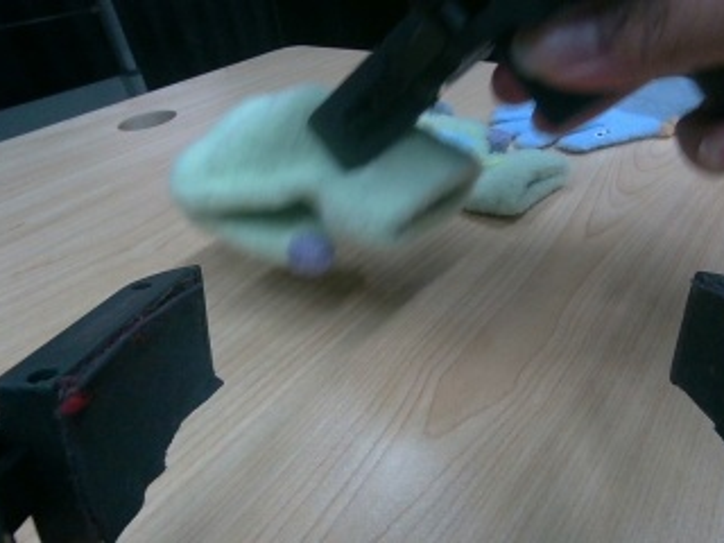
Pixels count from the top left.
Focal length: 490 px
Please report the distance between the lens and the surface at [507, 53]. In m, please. 0.120 m
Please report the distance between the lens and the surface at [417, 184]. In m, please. 0.156 m
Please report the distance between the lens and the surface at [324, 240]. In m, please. 0.173 m
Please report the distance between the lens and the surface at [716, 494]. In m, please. 0.122 m
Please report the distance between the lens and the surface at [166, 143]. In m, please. 0.389 m
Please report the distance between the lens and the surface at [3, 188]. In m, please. 0.356 m
